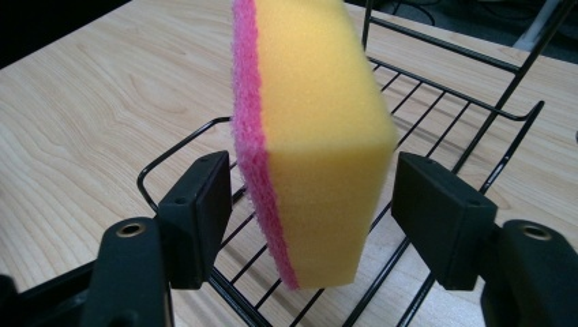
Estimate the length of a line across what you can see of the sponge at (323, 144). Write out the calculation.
True size ~ 2.8 cm
Edge pixels: (235, 144), (394, 144)
Size in the image = 394 - 235 = 159 px
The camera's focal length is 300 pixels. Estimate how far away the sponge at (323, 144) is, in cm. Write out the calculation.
Distance from the camera = focal length * true size / size in the image = 300 * 2.8 / 159 = 5.3 cm
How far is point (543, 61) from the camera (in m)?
0.264
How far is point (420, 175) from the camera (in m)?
0.088
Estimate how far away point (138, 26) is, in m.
0.376
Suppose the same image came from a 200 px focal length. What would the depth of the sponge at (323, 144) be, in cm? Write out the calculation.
Distance from the camera = focal length * true size / size in the image = 200 * 2.8 / 159 = 3.5 cm
